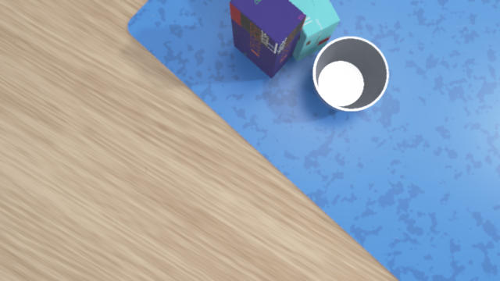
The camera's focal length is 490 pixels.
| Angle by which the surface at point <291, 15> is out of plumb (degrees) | 90 degrees |
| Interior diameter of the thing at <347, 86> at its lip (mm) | 53 mm |
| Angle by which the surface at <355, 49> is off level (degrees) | 79 degrees |
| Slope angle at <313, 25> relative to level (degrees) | 0 degrees |
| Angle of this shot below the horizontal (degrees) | 86 degrees |
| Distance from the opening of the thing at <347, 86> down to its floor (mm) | 39 mm |
